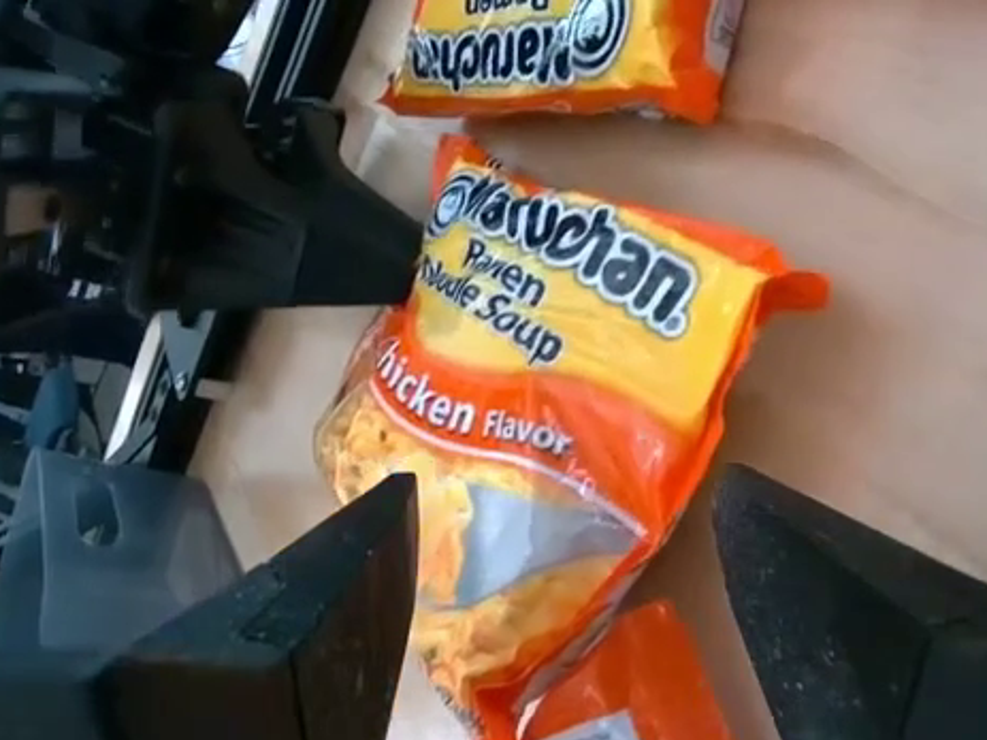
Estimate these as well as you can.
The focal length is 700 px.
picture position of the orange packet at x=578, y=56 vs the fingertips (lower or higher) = Higher.
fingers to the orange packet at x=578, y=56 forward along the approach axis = 9.1 cm.
